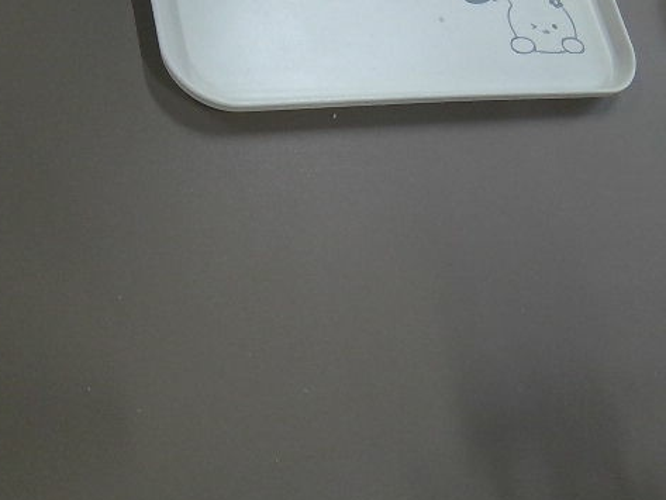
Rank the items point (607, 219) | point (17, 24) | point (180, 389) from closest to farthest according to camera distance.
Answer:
1. point (180, 389)
2. point (17, 24)
3. point (607, 219)

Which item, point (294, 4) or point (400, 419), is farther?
point (294, 4)

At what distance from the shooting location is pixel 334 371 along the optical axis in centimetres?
30.6

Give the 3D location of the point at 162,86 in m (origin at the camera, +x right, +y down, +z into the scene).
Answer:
(-0.083, -0.079, 0.319)

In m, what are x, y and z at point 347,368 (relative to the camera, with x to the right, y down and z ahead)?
(0.007, 0.056, 0.309)

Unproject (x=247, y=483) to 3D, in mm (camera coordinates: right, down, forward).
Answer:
(-36, 99, 278)

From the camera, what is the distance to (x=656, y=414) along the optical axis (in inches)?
14.28

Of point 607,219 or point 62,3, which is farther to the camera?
point 607,219

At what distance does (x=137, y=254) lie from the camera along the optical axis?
291 mm

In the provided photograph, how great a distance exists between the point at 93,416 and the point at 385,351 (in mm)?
134

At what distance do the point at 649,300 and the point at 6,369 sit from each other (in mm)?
341

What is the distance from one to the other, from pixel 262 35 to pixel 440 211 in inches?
5.22

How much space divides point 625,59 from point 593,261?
0.148 metres

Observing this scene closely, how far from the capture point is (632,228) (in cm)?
39.9

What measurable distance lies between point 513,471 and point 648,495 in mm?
84

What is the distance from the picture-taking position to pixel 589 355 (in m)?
0.359

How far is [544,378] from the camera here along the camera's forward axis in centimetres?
34.5

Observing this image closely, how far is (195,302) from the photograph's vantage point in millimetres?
293

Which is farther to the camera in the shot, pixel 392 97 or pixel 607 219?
pixel 607 219

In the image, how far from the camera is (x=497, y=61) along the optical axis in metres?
0.399

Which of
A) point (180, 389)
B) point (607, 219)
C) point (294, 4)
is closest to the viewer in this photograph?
point (180, 389)

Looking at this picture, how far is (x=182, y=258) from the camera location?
0.297 m

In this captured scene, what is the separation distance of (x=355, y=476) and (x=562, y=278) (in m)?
0.165
